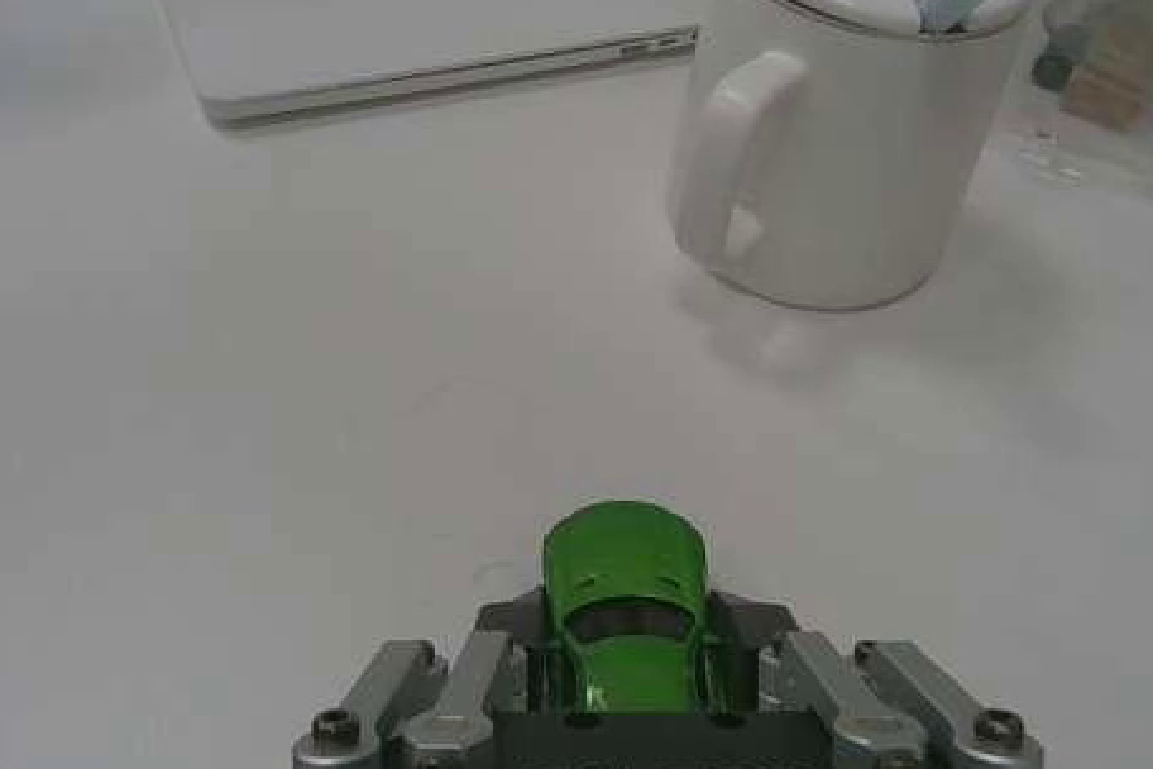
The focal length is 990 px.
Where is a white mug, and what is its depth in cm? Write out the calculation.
Location: (838, 120)
Edge pixels: (697, 57), (985, 135)
Size in pixels = √((985 − 697)² + (135 − 57)²) = 298 px
True size ≈ 8.3 cm
Distance = focal length × true size ÷ size in pixels = 990 × 8.3 ÷ 298 = 27.6 cm
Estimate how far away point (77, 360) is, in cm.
26.7
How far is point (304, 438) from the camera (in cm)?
25.7
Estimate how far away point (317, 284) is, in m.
0.29
